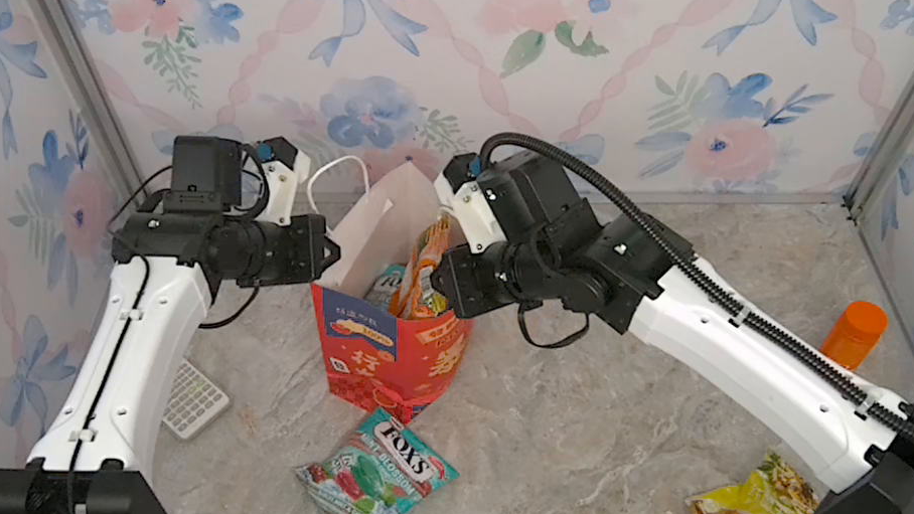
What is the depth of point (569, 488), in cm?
92.4
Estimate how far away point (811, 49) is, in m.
1.062
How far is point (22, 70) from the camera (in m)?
0.950
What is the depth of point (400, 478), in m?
0.904
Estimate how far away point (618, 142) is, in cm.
119.4
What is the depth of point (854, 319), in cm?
95.9
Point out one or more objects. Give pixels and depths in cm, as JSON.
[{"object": "white scientific calculator", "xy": [194, 398], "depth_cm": 98.2}]
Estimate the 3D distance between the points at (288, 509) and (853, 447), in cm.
64.8
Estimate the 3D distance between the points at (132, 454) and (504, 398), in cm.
60.7
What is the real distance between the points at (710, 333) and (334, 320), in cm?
43.8
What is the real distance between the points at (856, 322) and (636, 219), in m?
0.570
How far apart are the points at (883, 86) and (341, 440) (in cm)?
92.6
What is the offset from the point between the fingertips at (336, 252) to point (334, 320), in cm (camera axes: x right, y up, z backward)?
0.0, -7.5, 1.2
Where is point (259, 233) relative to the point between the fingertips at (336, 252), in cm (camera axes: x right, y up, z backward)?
-5.2, 1.4, 13.2
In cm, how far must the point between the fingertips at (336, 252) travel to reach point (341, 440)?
26.4
